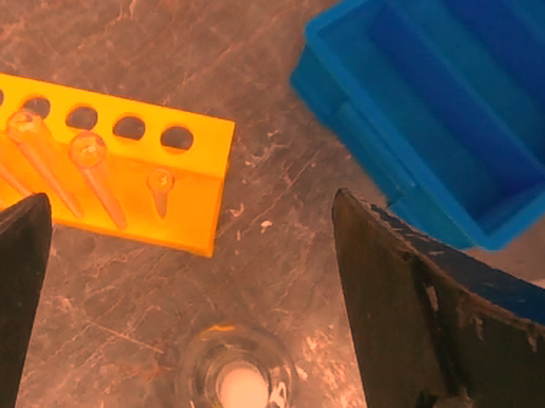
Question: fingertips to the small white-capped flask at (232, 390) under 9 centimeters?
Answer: no

